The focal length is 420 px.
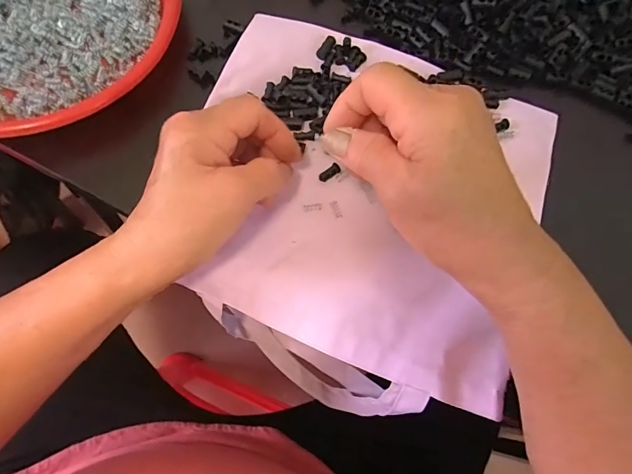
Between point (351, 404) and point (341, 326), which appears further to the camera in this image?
point (351, 404)

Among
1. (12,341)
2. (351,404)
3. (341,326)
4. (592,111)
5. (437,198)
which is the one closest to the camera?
(437,198)

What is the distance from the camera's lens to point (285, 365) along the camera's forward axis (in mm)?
377

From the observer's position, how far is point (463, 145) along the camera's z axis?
0.621 feet

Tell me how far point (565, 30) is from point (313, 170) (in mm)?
235

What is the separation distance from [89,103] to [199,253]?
15.3 centimetres

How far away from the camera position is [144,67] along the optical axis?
0.302m

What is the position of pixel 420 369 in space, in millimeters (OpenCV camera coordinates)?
(65, 84, 273)

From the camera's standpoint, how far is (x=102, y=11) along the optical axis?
0.325 meters

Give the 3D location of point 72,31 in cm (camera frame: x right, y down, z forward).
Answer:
(-19.2, -16.2, 31.7)

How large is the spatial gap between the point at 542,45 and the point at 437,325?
247mm

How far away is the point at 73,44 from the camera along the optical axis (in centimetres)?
31.5

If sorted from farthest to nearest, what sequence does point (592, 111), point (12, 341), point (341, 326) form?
1. point (592, 111)
2. point (341, 326)
3. point (12, 341)

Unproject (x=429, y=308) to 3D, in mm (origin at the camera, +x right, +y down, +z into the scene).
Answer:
(72, 46, 278)

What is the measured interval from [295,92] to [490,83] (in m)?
0.159

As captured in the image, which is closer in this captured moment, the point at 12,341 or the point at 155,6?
the point at 12,341

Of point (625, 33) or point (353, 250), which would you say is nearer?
point (353, 250)

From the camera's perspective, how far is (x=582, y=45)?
1.181ft

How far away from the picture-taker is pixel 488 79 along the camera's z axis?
1.163 feet

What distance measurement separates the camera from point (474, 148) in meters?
0.192

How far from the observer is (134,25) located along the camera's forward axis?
32.7cm

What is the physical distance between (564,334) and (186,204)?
0.629ft

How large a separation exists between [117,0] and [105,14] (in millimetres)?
16
